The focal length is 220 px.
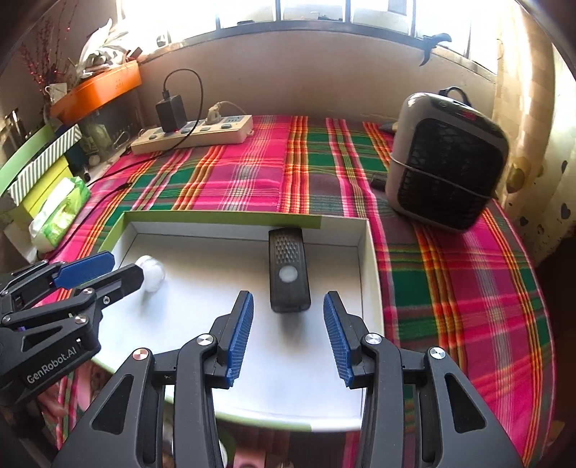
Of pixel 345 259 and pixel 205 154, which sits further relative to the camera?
pixel 205 154

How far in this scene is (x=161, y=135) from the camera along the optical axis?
34.5 centimetres

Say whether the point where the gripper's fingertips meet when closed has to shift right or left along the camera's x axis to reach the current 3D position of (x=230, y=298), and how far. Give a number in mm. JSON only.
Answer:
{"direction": "left", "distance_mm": 44}

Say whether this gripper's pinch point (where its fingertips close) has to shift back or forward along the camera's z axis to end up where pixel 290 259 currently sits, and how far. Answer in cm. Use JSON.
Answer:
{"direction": "forward", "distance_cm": 3.1}

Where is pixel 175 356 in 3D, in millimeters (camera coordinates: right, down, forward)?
(-42, 43, 67)

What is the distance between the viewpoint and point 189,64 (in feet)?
1.18

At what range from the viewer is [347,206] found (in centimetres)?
22.9

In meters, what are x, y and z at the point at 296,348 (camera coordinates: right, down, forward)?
(0.007, 0.074, 0.140)

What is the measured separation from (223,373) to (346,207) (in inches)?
7.98

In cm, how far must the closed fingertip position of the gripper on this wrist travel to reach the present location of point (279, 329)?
3.4

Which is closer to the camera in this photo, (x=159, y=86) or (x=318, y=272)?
(x=318, y=272)

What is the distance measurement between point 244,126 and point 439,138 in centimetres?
29.5

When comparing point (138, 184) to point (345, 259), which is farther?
point (138, 184)

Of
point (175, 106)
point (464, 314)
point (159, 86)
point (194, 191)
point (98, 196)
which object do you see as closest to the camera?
point (464, 314)

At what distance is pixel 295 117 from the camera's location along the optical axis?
40.1 centimetres

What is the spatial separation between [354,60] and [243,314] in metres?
0.48

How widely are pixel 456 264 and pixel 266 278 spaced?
18.7 cm

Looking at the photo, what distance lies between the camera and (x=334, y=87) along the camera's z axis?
1.219 feet

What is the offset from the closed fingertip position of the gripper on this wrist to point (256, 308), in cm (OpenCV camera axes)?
(-2.4, 1.4, 3.1)

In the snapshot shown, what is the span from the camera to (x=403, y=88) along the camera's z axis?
330 mm

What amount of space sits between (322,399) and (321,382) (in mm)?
12

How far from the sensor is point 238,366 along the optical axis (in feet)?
0.24

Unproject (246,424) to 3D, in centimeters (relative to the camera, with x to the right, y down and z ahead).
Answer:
(-2.0, 9.5, 8.5)

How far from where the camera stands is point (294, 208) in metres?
0.23

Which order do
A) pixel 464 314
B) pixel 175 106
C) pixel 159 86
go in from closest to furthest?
pixel 464 314, pixel 175 106, pixel 159 86

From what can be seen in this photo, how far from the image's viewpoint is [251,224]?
0.18 metres

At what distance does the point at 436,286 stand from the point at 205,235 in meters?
0.22
